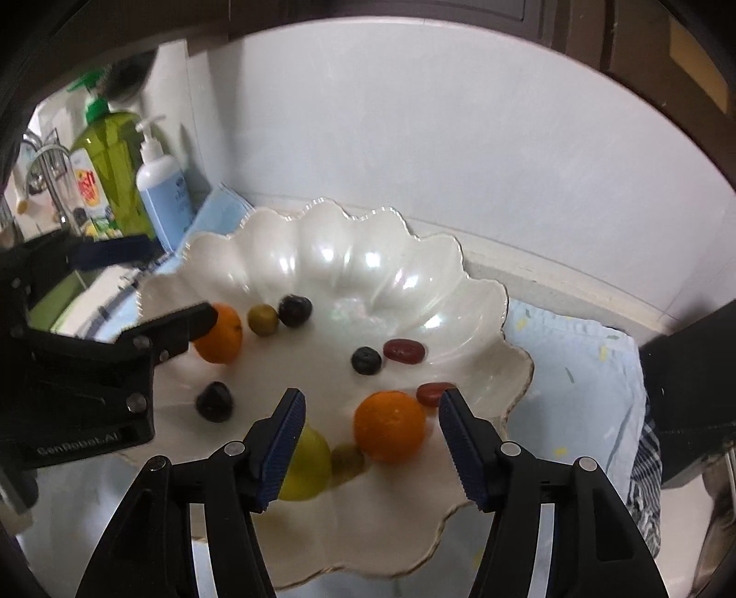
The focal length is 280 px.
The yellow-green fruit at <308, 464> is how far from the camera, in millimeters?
Approximately 129 millimeters
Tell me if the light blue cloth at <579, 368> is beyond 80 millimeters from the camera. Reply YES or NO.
YES
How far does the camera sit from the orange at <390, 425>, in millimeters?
Approximately 150 millimeters
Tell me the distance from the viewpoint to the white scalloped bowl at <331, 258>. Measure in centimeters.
Approximately 25.5 centimeters
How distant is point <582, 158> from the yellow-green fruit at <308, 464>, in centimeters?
Approximately 28.3 centimeters
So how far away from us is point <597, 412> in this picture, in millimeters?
Approximately 181 millimeters
